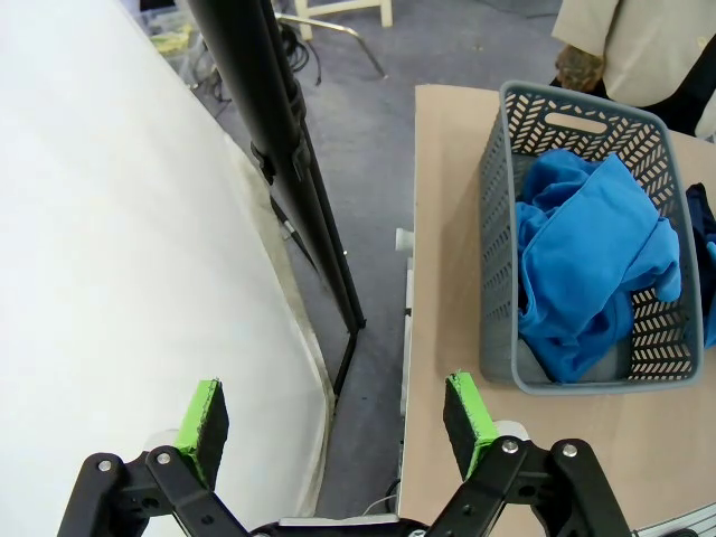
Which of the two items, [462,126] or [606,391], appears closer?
[606,391]

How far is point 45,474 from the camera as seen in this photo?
21.7cm

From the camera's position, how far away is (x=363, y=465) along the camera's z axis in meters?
1.202

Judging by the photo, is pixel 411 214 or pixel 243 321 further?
pixel 411 214

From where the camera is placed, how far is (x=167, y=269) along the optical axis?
564 mm

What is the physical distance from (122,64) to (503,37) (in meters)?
1.651

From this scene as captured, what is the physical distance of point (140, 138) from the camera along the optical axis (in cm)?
65.6

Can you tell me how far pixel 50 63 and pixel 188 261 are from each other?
406mm

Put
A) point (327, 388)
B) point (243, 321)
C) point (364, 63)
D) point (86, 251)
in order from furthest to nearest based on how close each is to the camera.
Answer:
1. point (364, 63)
2. point (327, 388)
3. point (243, 321)
4. point (86, 251)

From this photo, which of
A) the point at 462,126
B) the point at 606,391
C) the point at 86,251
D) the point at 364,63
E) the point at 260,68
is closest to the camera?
the point at 260,68

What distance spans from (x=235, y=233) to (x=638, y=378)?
0.956 meters

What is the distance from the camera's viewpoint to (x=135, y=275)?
1.531 ft

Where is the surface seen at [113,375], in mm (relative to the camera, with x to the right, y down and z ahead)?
(-245, 104, 350)

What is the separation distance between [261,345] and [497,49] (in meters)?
1.628

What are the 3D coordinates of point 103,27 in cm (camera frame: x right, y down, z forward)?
(-53.9, -51.9, 62.8)

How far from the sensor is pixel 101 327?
36.1cm

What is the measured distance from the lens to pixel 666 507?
358 millimetres

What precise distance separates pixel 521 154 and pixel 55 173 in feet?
1.866

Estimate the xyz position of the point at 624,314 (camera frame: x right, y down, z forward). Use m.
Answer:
(0.310, 0.050, 0.397)

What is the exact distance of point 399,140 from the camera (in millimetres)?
1489

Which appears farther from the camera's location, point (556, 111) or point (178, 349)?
point (178, 349)

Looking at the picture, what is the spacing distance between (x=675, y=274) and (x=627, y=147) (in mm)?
234

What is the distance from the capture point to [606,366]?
16.16 inches
